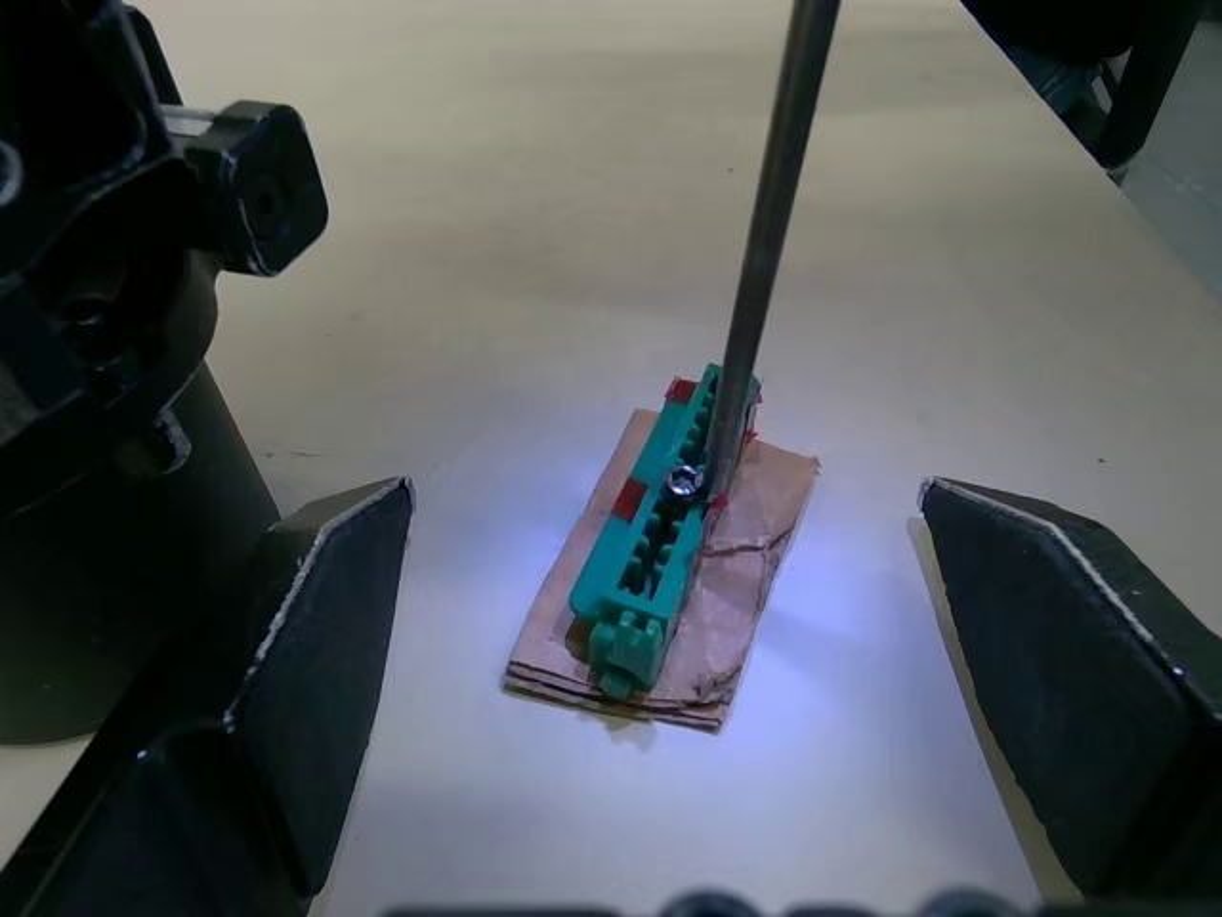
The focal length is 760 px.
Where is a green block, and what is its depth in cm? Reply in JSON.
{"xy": [631, 591], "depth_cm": 9.3}
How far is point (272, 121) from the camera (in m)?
0.068
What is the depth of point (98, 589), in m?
0.076
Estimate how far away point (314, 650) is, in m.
0.071
